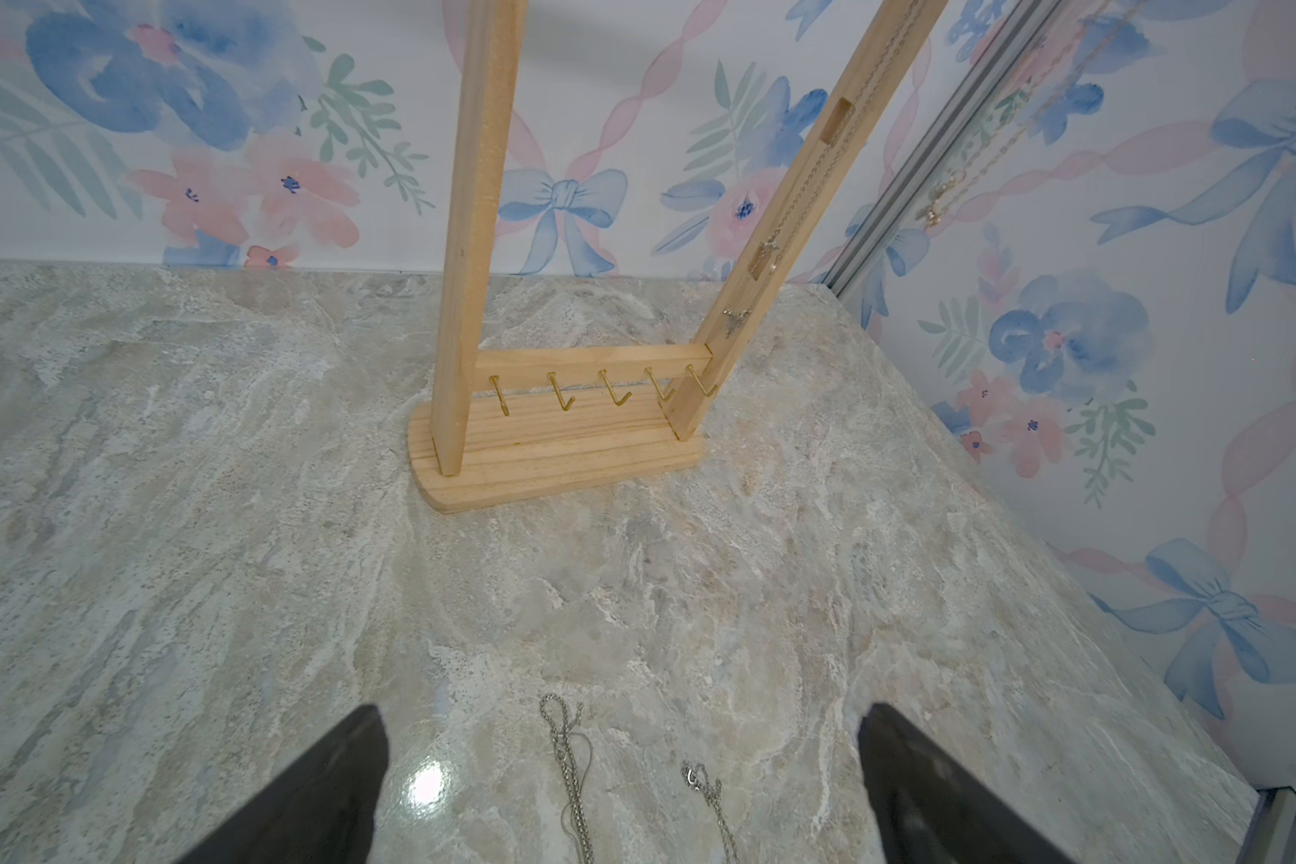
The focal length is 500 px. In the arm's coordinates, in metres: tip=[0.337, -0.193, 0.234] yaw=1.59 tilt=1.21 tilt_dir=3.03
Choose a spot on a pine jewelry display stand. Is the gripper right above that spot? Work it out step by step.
Pine jewelry display stand: at (501, 447)
Spot straight below the gripper: (483, 837)
Offset right in the image ≈ -0.030 m (measured parallel to the ground, though from here the point appears right of the landing spot)
Offset up in the image ≈ 0.223 m
Image right, in the arm's axes = (cos(yaw), sin(yaw)) = (cos(1.59), sin(1.59)) = (-0.019, 1.000)
Image up, in the arm's axes = (-sin(yaw), cos(yaw)) = (-1.000, -0.019)
Move = offset right · image right + offset up · image up = -0.030 · (-0.019, 1.000) + 0.223 · (-1.000, -0.019) = (-0.222, -0.034) m
New position = tip + move = (0.337, -0.193) + (-0.222, -0.034) = (0.115, -0.227) m
Distance to move = √((-0.222)² + (-0.034)²) = 0.225 m
Lined up (within 0.02 m)? 0.225 ≥ 0.02, so no
